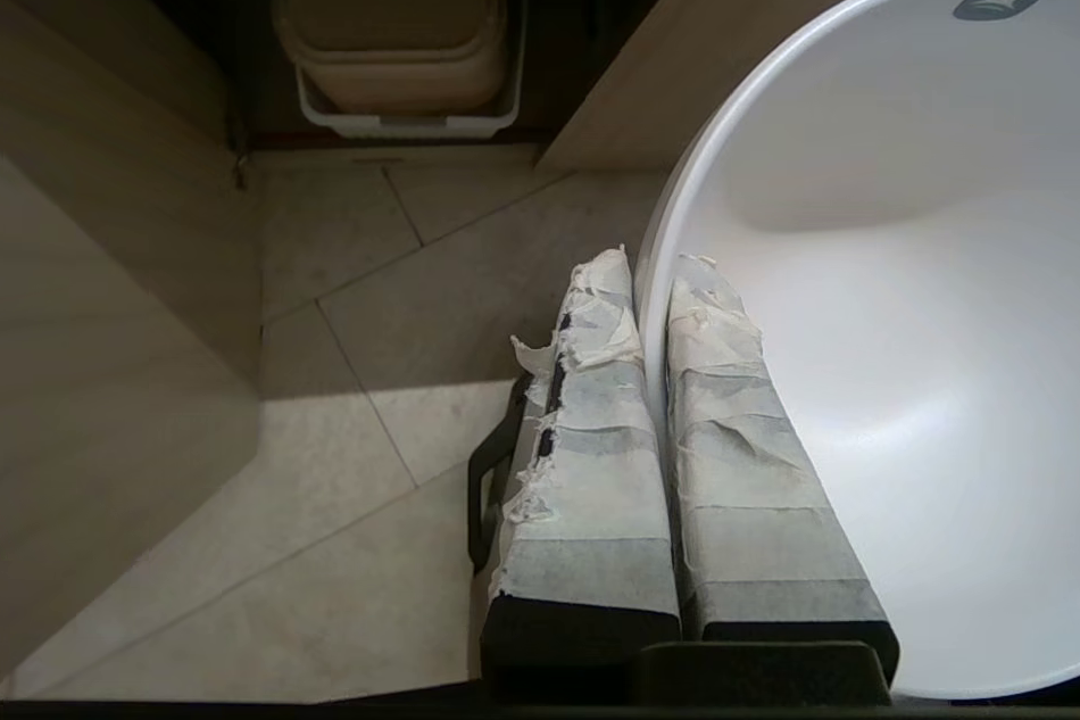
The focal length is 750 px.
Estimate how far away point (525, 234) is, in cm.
117.3
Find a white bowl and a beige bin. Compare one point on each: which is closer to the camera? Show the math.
White bowl: pixel (987, 193), depth ≈ 16.3 cm
Beige bin: pixel (390, 40), depth ≈ 76.1 cm
Depths: 16.3 < 76.1
Answer: white bowl
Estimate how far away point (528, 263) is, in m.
1.176
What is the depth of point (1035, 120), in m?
0.145
